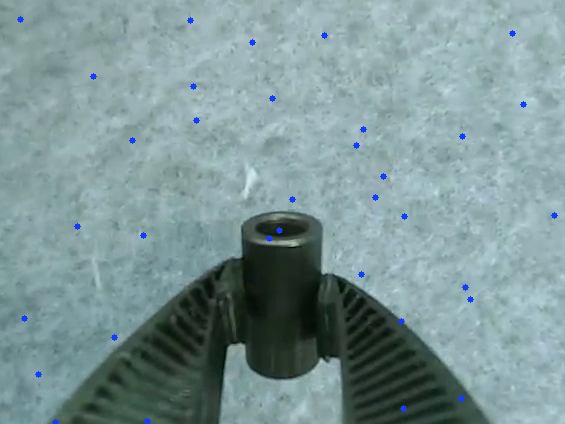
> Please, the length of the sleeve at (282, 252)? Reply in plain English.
Taking its longest dimension, the sleeve at (282, 252) measures about 3.8 centimeters.
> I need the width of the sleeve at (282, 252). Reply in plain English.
The true width of the sleeve at (282, 252) is 1.6 centimeters.
